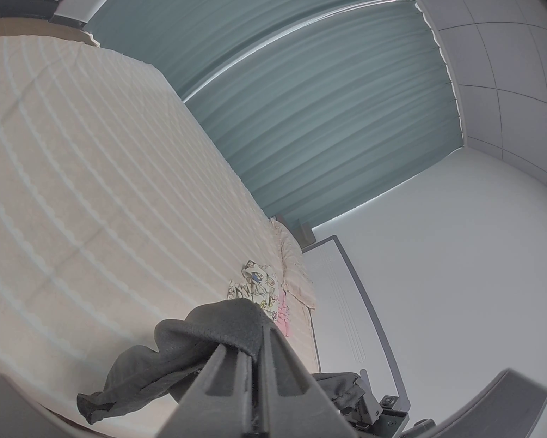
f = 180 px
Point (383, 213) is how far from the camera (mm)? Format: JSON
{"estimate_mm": 1667}
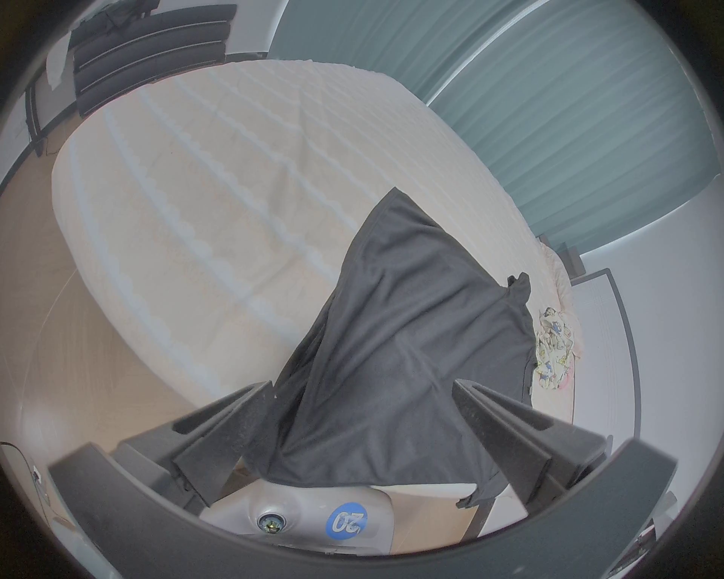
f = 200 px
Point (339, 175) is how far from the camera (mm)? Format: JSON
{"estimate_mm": 268}
